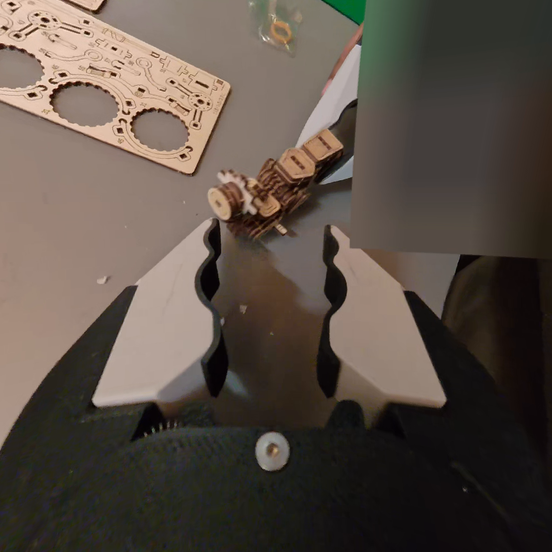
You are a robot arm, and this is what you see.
> How far apart, point to point, are point 515,303 and point 385,284?
A. 165 millimetres
B. 50 millimetres
C. 91 millimetres
A. 165 millimetres
> What's the distance to point 267,255 from the camera position?
A. 303 millimetres
B. 523 millimetres
C. 176 millimetres
D. 102 millimetres
C. 176 millimetres
> Judging from the image, how far is point 267,255 from point 75,177?
A. 33 millimetres
B. 61 millimetres
C. 18 millimetres
D. 111 millimetres
D. 111 millimetres
> Please determine whether point 308,65 is closer to the camera than point 363,285.
A. No
B. Yes
A. No
> does point 219,409 sit further than 59 millimetres away from the lens
A. Yes
B. No
A. Yes
> what is distance of point 515,303 to the camera
A. 100 millimetres
B. 198 millimetres
C. 391 millimetres
D. 775 millimetres
B. 198 millimetres
